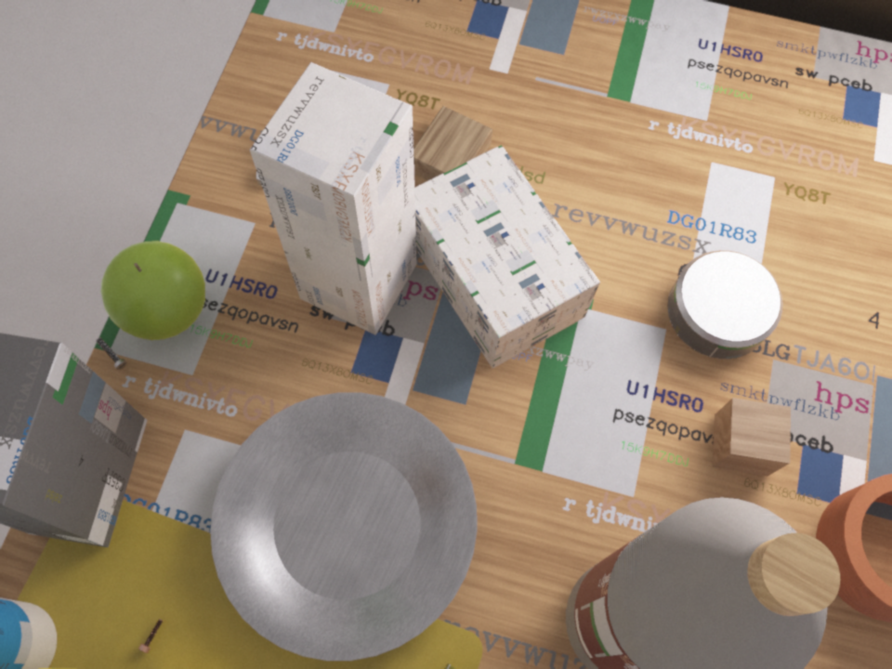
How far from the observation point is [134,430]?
0.64 meters

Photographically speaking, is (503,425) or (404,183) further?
(503,425)

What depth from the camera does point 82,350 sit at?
150.8cm

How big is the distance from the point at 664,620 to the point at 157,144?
1533 millimetres

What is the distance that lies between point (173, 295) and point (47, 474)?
17.0 centimetres

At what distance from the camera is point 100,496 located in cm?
59.8

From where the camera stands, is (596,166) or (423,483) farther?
(596,166)

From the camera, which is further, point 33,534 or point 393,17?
point 393,17

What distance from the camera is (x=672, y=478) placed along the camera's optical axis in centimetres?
65.5

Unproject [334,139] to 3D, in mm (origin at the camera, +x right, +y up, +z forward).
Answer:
(-66, 116, 508)

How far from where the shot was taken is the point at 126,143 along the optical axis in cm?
167.0

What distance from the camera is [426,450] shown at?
2.106 feet

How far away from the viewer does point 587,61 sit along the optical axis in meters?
0.80

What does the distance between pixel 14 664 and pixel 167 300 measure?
0.862 ft

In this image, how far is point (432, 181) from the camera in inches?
26.40

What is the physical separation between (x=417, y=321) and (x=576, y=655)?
28.2 cm

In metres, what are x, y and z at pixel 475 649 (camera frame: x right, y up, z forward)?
(0.021, -0.224, 0.605)
